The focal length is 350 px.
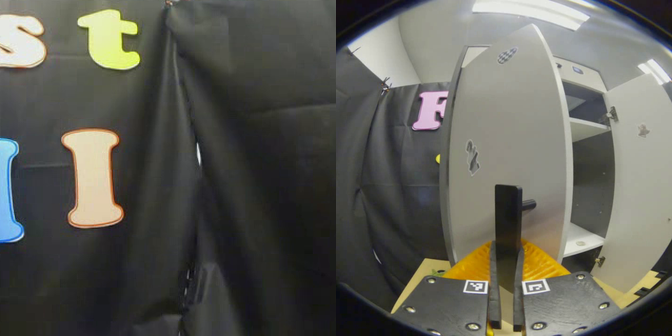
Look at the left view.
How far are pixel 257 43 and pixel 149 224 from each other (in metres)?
0.708

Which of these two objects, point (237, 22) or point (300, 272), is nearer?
point (300, 272)

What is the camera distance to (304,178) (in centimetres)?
74.5

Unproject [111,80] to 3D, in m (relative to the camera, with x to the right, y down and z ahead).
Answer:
(-0.169, -0.334, 1.098)

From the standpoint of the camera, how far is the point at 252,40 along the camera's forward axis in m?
0.867

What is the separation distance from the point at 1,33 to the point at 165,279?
1.062m

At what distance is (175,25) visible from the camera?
4.012ft

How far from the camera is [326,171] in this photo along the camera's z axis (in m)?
0.683

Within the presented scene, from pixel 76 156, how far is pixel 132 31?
59.7 cm

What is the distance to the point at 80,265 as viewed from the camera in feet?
3.117

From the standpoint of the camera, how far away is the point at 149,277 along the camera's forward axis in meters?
1.038

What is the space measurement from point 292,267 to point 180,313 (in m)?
0.475

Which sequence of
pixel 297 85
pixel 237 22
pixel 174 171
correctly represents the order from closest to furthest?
pixel 297 85 → pixel 237 22 → pixel 174 171

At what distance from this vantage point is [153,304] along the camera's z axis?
3.366 ft

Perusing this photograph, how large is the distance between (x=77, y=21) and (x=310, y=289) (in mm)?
1154

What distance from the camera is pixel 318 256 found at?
27.55 inches

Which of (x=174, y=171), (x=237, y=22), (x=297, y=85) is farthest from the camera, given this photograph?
(x=174, y=171)

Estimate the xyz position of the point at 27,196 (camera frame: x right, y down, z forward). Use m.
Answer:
(-0.395, 0.087, 0.897)

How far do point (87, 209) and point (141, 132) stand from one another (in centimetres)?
34.3

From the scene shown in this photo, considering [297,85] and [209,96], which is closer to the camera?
[297,85]

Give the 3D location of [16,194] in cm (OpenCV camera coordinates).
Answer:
(-42.4, 7.8, 88.0)

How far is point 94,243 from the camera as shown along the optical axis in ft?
3.218

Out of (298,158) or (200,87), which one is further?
(200,87)
